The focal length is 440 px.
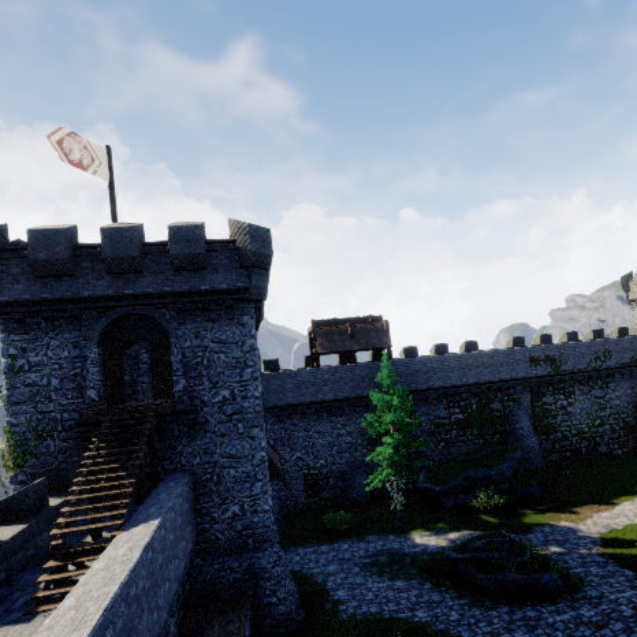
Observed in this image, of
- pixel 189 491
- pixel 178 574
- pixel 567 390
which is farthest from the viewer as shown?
pixel 567 390

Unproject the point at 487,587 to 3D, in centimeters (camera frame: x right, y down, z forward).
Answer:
(725, 1156, 1766)

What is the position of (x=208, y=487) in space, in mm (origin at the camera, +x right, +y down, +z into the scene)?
(-4631, 7215, 18619)

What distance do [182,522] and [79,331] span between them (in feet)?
29.2

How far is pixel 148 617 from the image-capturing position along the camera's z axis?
10.2m

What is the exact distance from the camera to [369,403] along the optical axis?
34.2 meters

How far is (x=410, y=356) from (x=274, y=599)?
2511cm

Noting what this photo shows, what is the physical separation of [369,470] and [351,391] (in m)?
6.47

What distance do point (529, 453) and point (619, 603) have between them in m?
19.8

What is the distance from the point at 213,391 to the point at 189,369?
4.56ft

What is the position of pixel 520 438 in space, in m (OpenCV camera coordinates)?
(16.70, 9.95, 34.49)

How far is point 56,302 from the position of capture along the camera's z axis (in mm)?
18285

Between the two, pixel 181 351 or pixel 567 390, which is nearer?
pixel 181 351

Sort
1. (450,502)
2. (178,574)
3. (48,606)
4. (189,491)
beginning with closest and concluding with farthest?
(48,606) → (178,574) → (189,491) → (450,502)

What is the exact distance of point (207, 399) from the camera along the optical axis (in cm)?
1901

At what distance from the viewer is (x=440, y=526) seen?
25.1 m

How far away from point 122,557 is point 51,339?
1135 centimetres

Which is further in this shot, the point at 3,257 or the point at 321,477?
the point at 321,477

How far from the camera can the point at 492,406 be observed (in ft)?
117

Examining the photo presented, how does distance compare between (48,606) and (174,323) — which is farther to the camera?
(174,323)

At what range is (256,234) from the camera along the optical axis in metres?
19.3

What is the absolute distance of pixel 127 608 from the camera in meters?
8.94

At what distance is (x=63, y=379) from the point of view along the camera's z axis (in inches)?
724
